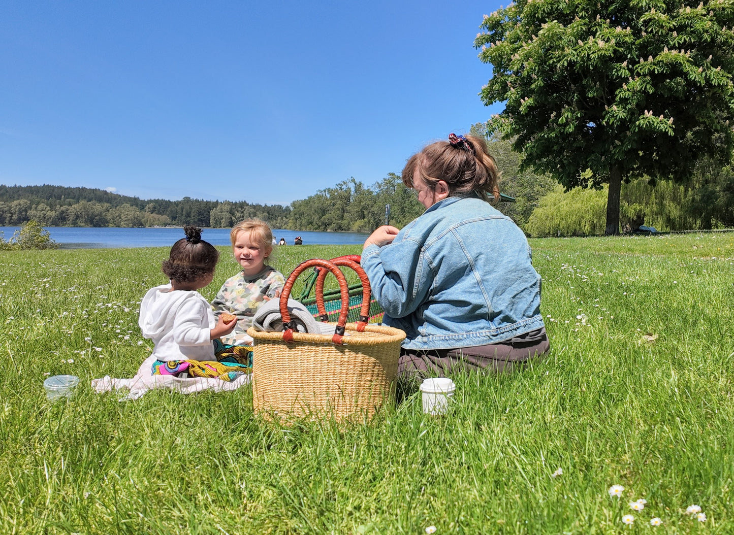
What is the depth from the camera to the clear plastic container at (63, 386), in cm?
270.3
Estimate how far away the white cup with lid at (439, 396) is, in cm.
235.9
